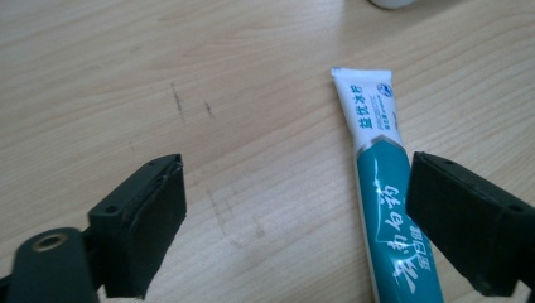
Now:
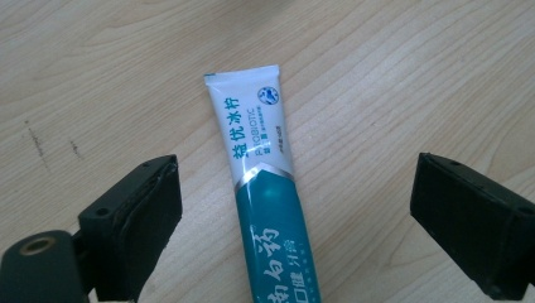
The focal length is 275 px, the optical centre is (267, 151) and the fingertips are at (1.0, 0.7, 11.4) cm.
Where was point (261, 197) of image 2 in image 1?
[383, 160]
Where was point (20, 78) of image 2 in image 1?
[173, 53]
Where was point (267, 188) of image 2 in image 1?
[388, 154]
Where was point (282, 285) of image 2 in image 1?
[401, 236]
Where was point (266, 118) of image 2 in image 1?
[385, 104]
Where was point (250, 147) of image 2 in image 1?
[373, 121]
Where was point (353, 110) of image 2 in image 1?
[455, 115]
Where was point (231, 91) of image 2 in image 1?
[354, 82]
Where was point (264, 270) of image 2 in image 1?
[385, 219]
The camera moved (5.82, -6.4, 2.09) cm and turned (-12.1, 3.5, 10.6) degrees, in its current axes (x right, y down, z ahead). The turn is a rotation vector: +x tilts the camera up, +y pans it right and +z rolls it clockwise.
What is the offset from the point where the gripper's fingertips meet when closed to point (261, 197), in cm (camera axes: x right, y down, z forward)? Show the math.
Match in image 1: (383, 160)
Lens distortion: small
Corrected for the turn = (383, 160) rotated by (12.1, -3.5, -10.6) degrees = (360, 82)
Parallax in y = 82 − 197 = -115 px
Pixels from centre = 82 − 151 = -69 px
Depth = (focal length × move down − pixels from centre × move ahead) / parallax = (275 × (-6.4) − (-69) × 2.09) / (-115) = (-1760 − (-144.21)) / (-115) = -1615.79 / (-115) = 14.1 cm
Right of the camera = (x − centre x) × depth / focal length = (261 − 267) × 14.1 / 275 = -0.3 cm
Down from the camera = (y − centre y) × depth / focal length = (197 − 151) × 14.1 / 275 = 2.4 cm
Offset = (right, down, depth) − fingertips = (-0.3, 2.4, 14.1) − (1.0, 0.7, 11.4) = (-1.3, 1.7, 2.7) cm
Between the fingers? no
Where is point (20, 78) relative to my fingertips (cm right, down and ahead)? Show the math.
Match in image 1: (173, 53)
Lens distortion: small
Corrected for the turn = (173, 53) rotated by (12.1, -3.5, -10.6) degrees = (119, 2)
Parallax in x = 119 − 20 = 99 px
Pixels from centre = 119 − 267 = -148 px
Depth = (focal length × move right − pixels from centre × move ahead) / parallax = (275 × 5.82 − (-148) × 2.09) / 99 = (1600.5 − (-309.32)) / 99 = 1909.82 / 99 = 19.3 cm
Right of the camera ≈ -17.5 cm
Down from the camera ≈ -5.2 cm
Offset = (right, down, depth) − fingertips = (-17.5, -5.2, 19.3) − (1.0, 0.7, 11.4) = (-18.5, -5.9, 7.9) cm
Between the fingers? no
